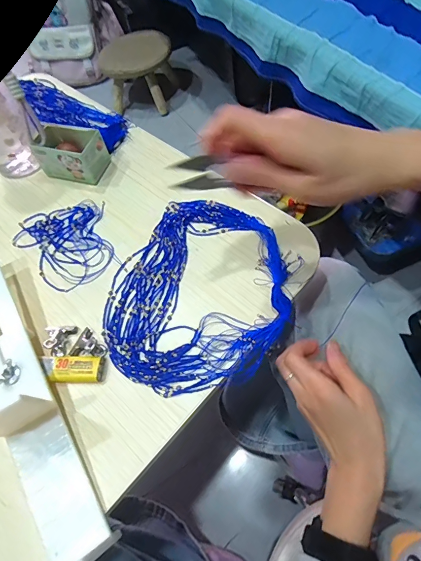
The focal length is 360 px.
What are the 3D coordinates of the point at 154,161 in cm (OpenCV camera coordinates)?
(-7.3, -15.2, 45.7)

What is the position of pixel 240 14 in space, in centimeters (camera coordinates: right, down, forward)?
(6.1, -54.6, 72.9)

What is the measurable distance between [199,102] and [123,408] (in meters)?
1.20

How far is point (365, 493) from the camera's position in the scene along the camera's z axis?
294mm

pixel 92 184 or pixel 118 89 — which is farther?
pixel 118 89

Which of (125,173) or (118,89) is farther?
(118,89)

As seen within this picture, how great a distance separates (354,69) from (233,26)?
336 millimetres

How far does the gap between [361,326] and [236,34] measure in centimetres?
71.0

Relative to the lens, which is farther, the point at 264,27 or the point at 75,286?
the point at 264,27

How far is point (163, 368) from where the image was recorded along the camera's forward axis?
0.32m

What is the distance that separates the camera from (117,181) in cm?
45.1

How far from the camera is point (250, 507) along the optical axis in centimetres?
69.8

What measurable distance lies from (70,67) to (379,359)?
4.703ft

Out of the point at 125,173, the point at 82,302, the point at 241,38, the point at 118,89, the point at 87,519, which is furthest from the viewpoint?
the point at 118,89

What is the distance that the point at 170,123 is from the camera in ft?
4.00

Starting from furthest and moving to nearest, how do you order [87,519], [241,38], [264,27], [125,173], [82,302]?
[241,38] → [264,27] → [125,173] → [82,302] → [87,519]

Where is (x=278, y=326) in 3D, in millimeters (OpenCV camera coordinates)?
(62, 42, 328)

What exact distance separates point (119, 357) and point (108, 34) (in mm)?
1424

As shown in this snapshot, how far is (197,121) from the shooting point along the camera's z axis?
1199 mm

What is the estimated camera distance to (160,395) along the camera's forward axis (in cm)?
31.5

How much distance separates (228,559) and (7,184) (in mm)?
675

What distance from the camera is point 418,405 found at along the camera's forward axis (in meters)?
0.40

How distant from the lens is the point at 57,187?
0.46 m
